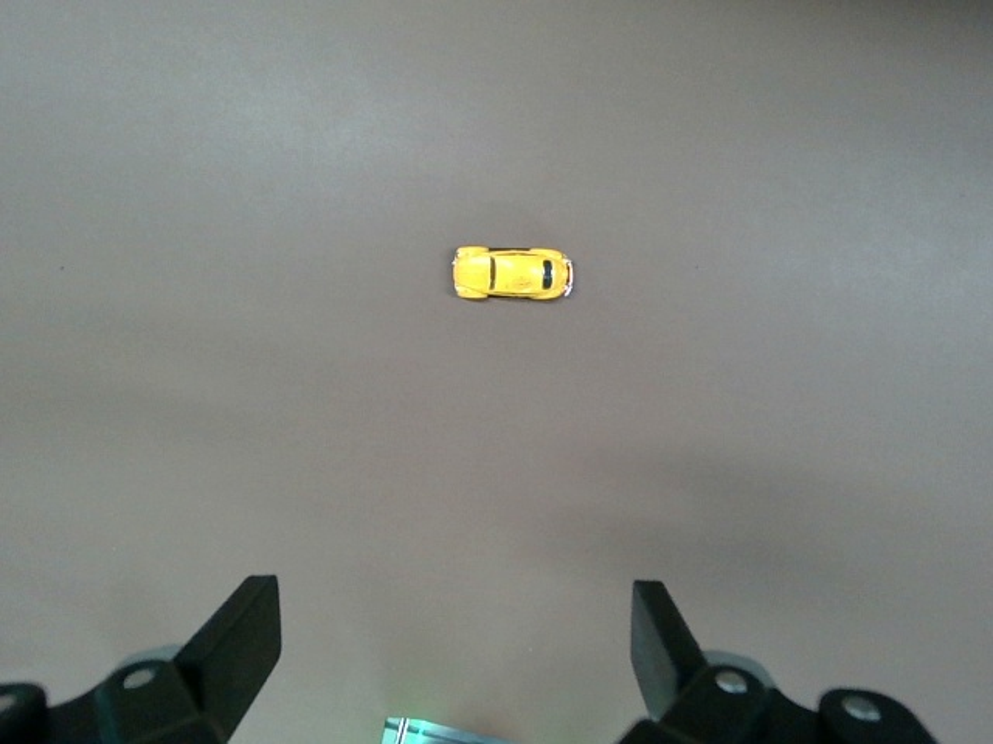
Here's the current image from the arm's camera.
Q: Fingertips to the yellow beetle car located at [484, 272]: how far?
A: 40.6 cm.
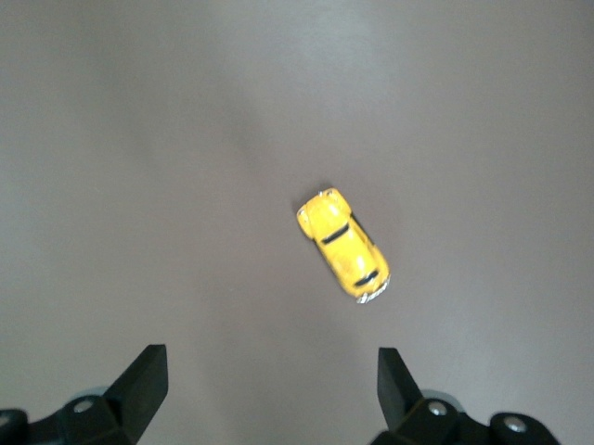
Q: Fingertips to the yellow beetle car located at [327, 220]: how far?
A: 16.7 cm.
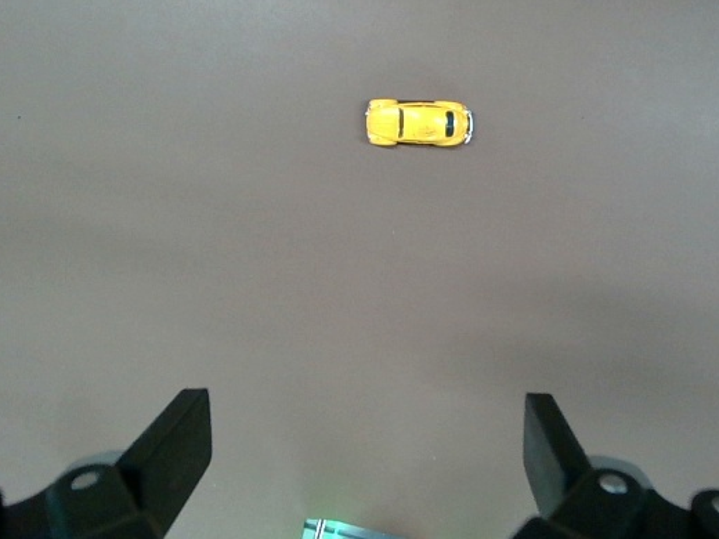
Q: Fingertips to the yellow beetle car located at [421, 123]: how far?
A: 40.2 cm.
